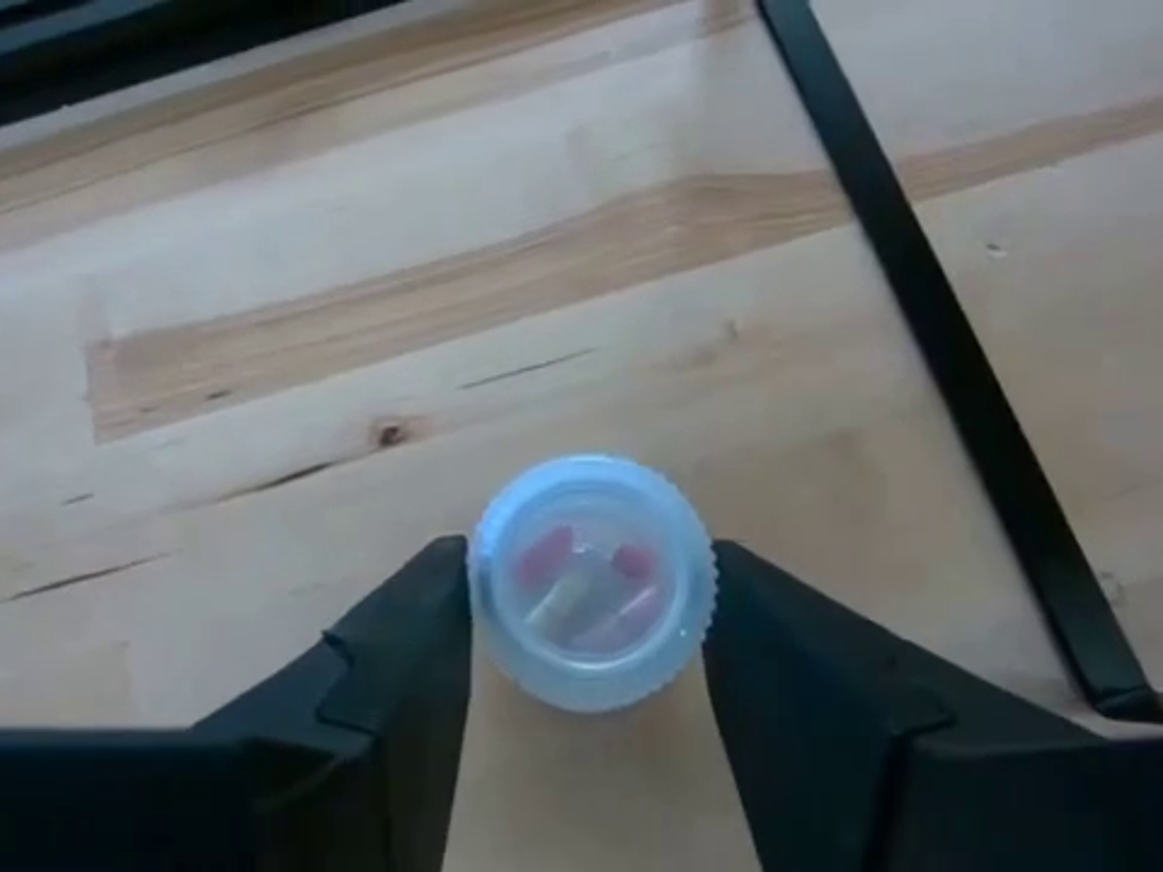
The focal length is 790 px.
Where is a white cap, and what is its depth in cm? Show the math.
Location: (587, 553)
Edges: (591, 456), (591, 710)
Size in pixels = 710 - 456 = 254 px
True size ≈ 3.4 cm
Distance = focal length * true size / size in pixels = 790 * 3.4 / 254 = 10.6 cm
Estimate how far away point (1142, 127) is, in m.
0.17
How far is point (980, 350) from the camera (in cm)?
16.0
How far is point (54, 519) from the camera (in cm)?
17.0
